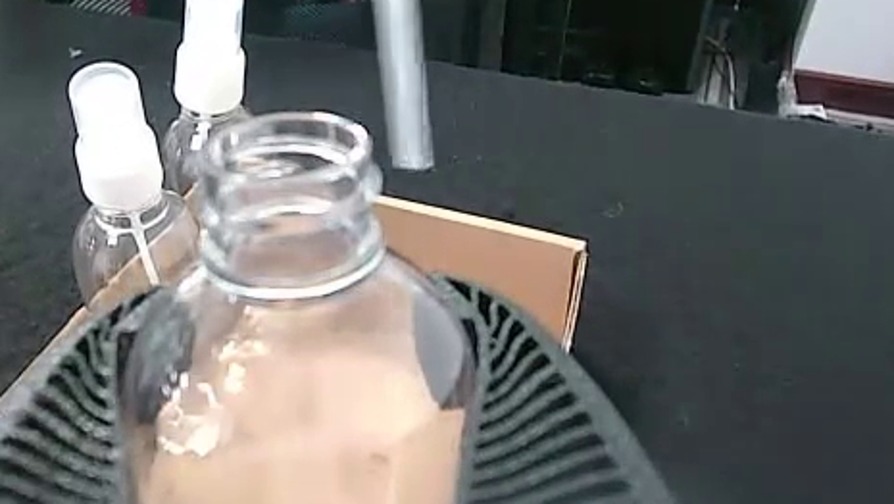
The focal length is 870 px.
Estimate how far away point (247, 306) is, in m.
0.105
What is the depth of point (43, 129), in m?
0.433
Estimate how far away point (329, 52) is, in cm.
47.8
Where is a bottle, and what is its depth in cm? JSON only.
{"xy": [295, 458], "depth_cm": 9.9}
